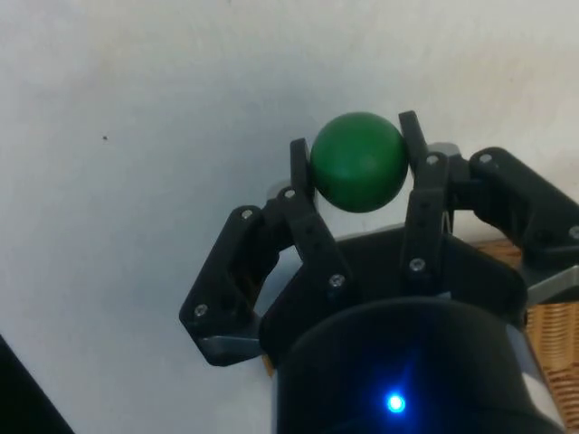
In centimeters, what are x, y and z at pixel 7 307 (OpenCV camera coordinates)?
(-23.7, 6.8, 46.4)

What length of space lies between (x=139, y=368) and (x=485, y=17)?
39.8 centimetres

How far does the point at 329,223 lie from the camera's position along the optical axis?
396mm

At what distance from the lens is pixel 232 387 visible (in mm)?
514

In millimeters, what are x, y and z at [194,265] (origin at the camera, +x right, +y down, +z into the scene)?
(-75, 30, 427)

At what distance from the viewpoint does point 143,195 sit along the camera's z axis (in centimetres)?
39.0

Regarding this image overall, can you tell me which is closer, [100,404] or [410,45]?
[410,45]

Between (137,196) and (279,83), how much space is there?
0.134 metres

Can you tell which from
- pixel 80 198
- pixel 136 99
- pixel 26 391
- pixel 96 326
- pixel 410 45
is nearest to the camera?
pixel 410 45

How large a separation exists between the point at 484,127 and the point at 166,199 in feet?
0.718

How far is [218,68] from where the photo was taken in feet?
1.090

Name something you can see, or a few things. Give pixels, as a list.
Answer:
- ball (357,160)

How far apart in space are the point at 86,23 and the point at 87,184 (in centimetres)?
11.3

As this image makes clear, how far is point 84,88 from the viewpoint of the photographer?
34.5 centimetres

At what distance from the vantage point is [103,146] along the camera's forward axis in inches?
14.50

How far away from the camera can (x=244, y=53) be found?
0.326 m

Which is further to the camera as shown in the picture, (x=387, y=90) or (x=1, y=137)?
(x=1, y=137)

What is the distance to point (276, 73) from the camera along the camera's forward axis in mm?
332
